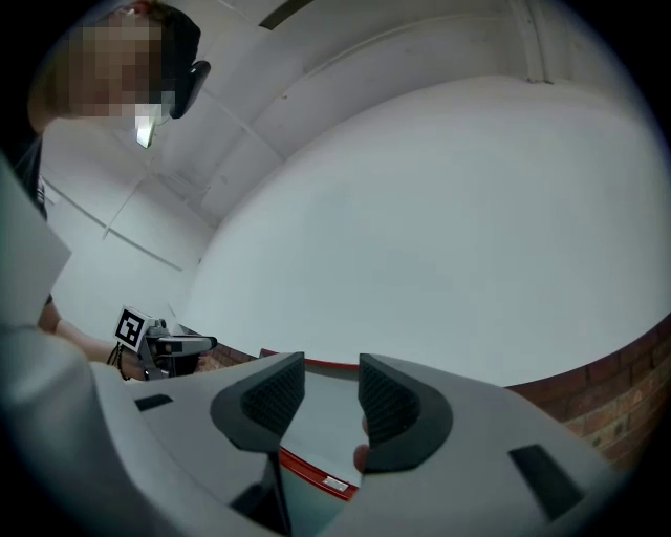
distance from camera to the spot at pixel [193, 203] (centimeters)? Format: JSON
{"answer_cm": 189.8}
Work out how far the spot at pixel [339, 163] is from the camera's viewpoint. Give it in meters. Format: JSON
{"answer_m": 0.647}
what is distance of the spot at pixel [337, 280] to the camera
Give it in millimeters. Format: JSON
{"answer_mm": 350}
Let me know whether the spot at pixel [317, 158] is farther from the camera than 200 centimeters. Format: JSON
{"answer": false}
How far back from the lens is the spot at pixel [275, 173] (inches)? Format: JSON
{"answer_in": 53.9}
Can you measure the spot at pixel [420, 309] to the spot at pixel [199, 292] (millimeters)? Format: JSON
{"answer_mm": 1627}
